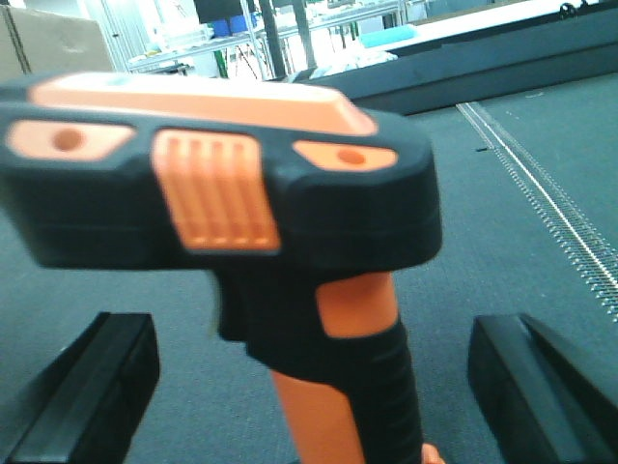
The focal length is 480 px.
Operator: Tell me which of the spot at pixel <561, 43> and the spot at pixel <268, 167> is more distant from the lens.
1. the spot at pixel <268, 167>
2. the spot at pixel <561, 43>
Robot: 2
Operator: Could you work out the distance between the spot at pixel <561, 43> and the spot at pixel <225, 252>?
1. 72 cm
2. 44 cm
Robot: 1
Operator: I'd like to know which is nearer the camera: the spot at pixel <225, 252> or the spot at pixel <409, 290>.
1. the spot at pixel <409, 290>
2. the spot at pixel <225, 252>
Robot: 2
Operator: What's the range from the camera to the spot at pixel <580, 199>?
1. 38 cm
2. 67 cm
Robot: 1
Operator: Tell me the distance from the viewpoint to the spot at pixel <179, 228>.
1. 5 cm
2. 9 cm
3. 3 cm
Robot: 2
